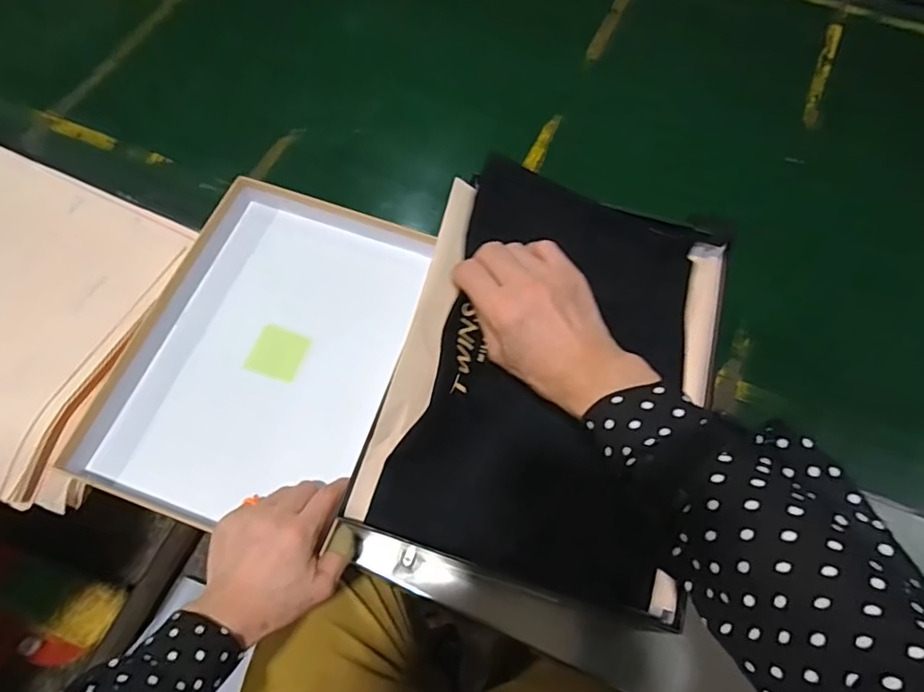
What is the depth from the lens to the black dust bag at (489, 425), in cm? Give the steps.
Edges: (624, 211), (502, 575)
Real size across the line of sight ≈ 30.9 cm
Size in the image = √((624 − 502)² + (575 − 211)²) = 384 px
Focal length ≈ 560 px
Depth = focal length × real size ÷ size in the image = 560 × 30.9 ÷ 384 = 45.1 cm
